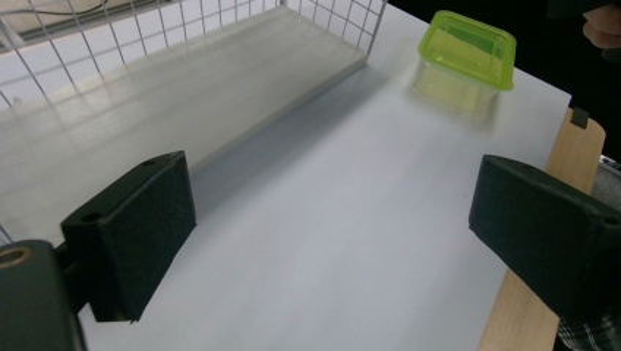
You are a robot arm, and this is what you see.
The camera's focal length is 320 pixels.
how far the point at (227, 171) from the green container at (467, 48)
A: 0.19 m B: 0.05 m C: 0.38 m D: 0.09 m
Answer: C
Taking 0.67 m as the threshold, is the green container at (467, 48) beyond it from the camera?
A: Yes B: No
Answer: B
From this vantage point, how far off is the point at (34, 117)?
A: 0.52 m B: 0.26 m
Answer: B
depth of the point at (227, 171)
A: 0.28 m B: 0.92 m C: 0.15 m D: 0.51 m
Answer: A
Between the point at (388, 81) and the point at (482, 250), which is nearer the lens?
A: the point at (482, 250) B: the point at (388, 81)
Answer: A
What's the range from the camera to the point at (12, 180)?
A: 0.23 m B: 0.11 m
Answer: A
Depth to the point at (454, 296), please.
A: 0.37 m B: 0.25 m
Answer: B
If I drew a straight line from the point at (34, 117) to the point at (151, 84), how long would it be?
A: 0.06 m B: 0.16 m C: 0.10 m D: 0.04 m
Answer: C
